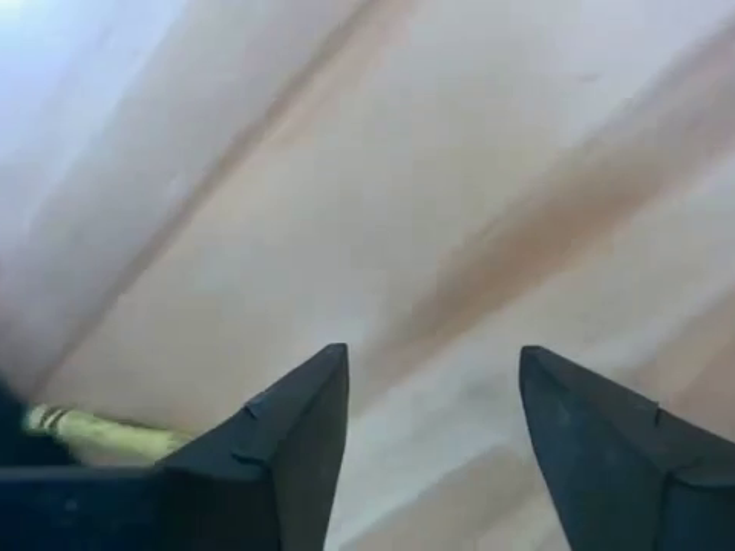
1. Is the point at (x=55, y=196) nearer to the point the photo was taken from than the point at (x=458, y=319)?
No.
2. Tell me if the point at (x=602, y=459) is beyond 4.6 inches from the camera.
No.
3. camera to the point at (x=668, y=219) distance pls
I need it in inches.
4.1 inches.
